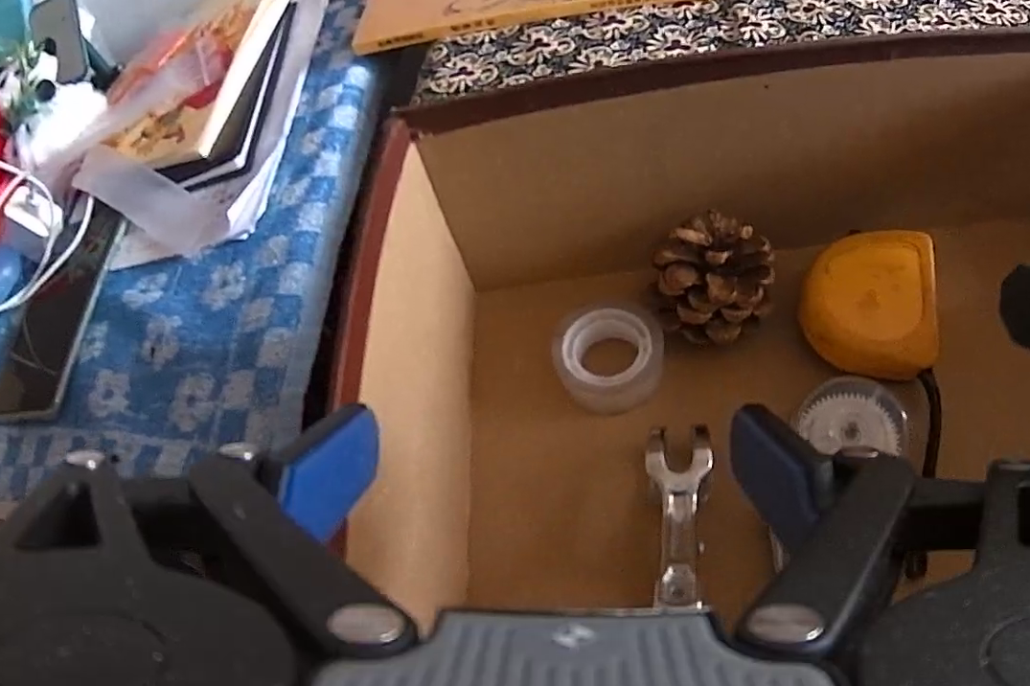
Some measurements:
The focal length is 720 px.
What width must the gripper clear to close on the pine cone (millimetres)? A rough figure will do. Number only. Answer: 45
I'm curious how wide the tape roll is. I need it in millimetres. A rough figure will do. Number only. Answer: 41
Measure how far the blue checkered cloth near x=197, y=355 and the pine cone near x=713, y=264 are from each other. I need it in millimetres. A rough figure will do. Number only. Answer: 268
